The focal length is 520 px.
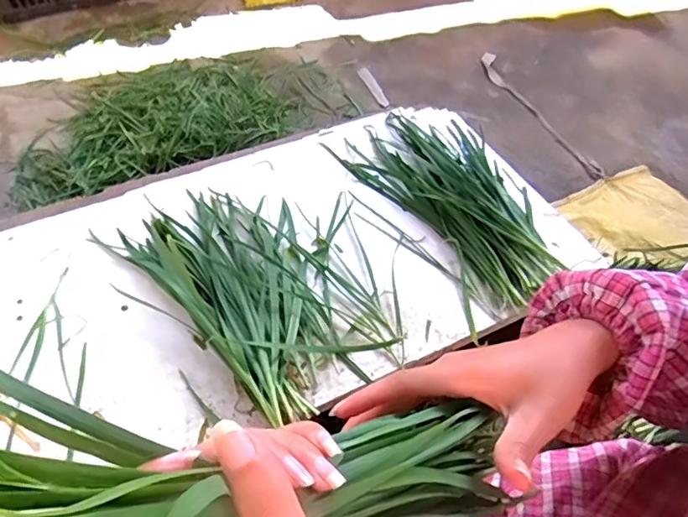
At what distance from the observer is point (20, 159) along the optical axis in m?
1.090

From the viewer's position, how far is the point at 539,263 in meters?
0.579

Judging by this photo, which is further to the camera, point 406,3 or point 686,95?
point 406,3

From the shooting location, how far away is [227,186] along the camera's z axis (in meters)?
0.682

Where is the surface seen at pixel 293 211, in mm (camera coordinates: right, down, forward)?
(-64, -60, 663)

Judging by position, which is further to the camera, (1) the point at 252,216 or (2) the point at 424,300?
(1) the point at 252,216

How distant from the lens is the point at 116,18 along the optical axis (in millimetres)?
1412

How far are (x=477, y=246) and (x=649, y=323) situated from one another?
355 millimetres

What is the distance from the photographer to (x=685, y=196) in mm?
1100

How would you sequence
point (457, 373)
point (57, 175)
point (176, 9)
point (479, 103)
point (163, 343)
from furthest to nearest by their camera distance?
point (176, 9)
point (479, 103)
point (57, 175)
point (163, 343)
point (457, 373)

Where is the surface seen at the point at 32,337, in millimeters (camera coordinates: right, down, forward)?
(-324, 83, 544)

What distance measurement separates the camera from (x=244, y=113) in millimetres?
1075

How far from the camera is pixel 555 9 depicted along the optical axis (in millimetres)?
1620

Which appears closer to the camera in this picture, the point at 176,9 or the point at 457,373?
the point at 457,373

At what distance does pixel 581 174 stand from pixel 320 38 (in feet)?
2.531

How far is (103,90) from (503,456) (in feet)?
4.131

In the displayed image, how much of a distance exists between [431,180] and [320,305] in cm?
23.0

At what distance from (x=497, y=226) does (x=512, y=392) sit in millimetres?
380

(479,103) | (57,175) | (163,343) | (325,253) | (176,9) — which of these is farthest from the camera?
(176,9)

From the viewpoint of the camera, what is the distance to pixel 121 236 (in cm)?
62.8

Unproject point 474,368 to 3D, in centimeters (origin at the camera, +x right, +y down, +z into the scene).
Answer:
(6.6, 5.6, 26.5)

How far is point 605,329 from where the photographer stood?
0.924 ft

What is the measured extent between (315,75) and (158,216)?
2.551 ft
